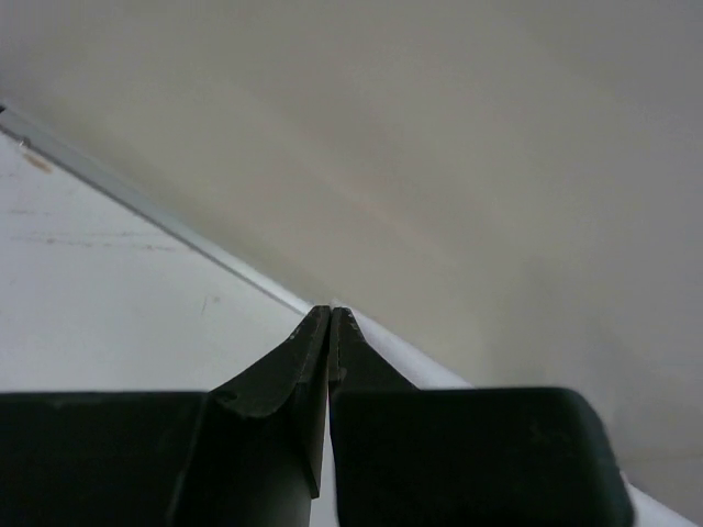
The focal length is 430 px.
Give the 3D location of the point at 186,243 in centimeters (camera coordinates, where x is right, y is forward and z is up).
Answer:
(-20.2, 54.8, 3.4)

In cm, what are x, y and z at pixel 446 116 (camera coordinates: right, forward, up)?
(9.3, 38.5, 13.8)

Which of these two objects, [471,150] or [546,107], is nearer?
[546,107]

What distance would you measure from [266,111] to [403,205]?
17.4 centimetres

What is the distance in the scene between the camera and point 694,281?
464 mm

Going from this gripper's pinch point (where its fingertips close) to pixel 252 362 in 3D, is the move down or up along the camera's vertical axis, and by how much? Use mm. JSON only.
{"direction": "down", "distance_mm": 101}

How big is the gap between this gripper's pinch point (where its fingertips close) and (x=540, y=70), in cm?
30.5

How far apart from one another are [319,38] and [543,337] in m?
0.48

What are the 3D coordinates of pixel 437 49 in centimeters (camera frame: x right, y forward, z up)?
(7.6, 34.4, 17.8)

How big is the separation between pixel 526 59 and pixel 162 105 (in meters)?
0.35

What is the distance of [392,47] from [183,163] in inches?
10.83

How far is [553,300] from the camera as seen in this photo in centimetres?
53.6

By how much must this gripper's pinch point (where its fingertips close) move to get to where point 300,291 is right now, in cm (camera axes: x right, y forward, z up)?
(-5.8, 47.9, -1.5)

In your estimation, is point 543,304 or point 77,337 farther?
point 543,304

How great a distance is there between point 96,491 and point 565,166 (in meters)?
0.44

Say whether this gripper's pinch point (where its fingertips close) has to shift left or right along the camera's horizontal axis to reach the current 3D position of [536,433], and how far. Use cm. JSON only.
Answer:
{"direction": "right", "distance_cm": 1.9}

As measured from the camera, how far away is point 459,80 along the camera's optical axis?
0.36 metres

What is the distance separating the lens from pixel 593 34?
31.3cm

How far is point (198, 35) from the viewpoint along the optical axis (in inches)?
14.90

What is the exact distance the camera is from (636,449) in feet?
2.62

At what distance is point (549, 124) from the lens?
1.213ft

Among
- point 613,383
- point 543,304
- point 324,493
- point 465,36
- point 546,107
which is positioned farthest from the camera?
point 613,383

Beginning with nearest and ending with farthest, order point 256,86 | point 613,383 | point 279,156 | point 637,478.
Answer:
point 256,86, point 279,156, point 613,383, point 637,478

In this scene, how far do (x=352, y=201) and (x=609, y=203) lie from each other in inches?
10.24

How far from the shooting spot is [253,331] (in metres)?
0.56

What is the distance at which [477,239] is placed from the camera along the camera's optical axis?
19.24 inches

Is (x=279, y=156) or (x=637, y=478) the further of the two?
(x=637, y=478)
